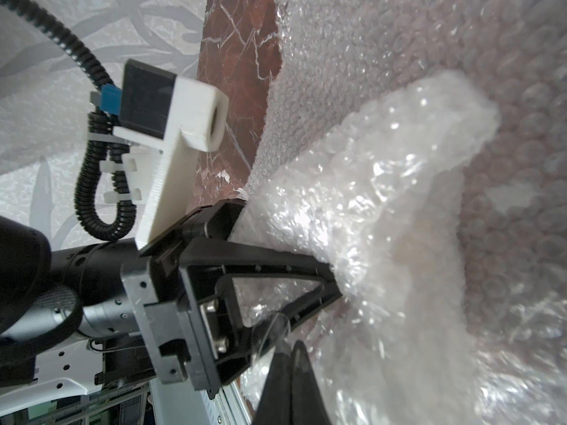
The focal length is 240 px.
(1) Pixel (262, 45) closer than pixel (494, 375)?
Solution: No
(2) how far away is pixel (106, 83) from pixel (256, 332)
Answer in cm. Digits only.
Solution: 14.7
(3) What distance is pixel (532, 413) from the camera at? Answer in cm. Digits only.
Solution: 10.8
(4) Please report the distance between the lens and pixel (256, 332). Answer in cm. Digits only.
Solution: 11.6
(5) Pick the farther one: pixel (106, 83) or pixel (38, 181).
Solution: pixel (38, 181)
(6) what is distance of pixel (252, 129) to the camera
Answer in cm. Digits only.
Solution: 31.7
